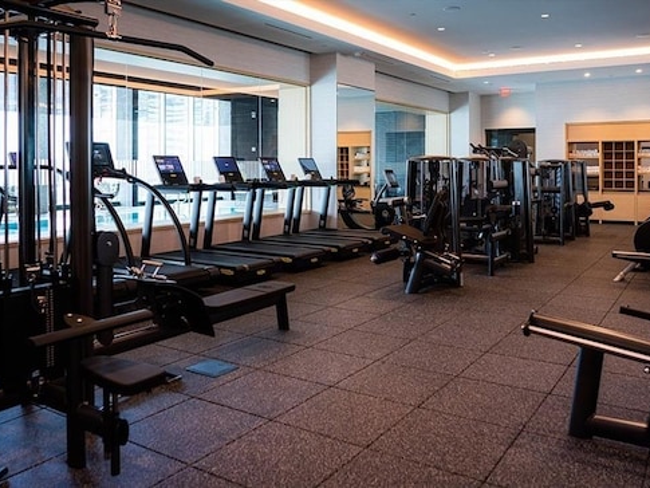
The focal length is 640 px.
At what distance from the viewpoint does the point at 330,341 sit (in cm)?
454

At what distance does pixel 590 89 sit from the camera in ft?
45.7

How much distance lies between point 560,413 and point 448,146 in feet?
43.0

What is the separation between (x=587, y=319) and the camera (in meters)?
5.24

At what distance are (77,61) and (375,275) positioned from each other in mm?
5077

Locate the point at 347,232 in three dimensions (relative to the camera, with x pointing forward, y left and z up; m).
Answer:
(9.58, -0.34, 0.17)

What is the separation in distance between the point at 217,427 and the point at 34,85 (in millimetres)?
1761

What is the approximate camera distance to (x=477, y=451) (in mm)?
2756

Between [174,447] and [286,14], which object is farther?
[286,14]

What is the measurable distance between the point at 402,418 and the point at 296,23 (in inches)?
252

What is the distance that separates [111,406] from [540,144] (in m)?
13.6

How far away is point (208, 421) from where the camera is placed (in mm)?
3086

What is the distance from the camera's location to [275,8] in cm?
793

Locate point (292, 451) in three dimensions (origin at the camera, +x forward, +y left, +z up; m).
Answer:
(2.76, 0.14, -0.90)

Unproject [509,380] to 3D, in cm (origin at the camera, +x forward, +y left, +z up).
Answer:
(369, -107, -79)

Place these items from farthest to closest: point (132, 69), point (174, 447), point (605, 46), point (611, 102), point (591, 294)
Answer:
1. point (611, 102)
2. point (605, 46)
3. point (132, 69)
4. point (591, 294)
5. point (174, 447)

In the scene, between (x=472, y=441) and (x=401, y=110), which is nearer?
(x=472, y=441)

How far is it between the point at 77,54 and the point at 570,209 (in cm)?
978

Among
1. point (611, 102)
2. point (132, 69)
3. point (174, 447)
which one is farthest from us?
point (611, 102)

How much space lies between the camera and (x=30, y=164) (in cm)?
282

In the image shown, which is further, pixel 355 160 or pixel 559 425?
pixel 355 160

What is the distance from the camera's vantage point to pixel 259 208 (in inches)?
345

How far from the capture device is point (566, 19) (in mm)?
9270
